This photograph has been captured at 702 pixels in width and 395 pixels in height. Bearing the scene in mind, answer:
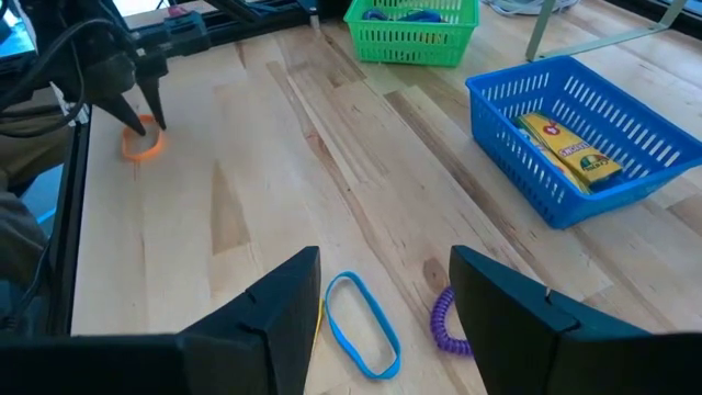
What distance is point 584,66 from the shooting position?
1.056 feet

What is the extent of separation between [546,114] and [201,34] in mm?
342

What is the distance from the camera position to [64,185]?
1.108ft

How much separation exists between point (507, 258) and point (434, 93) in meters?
0.21

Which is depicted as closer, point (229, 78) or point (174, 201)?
point (174, 201)

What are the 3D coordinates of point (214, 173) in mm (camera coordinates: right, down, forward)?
(-137, -22, 338)

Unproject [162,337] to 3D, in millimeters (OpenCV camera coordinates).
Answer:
(-19, 14, 35)

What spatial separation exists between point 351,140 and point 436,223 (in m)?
0.12

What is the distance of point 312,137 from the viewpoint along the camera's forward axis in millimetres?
365

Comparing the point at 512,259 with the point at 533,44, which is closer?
the point at 512,259

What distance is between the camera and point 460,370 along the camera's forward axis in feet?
0.71

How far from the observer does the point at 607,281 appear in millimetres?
248

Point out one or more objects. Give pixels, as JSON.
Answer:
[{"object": "blue mesh basket", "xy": [570, 125]}]

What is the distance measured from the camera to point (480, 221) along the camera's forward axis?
11.30 inches

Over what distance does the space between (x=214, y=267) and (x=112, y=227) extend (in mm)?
108

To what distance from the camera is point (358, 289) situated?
25.5 cm

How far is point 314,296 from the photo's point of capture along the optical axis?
0.305 ft

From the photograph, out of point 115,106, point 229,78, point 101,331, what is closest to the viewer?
point 101,331
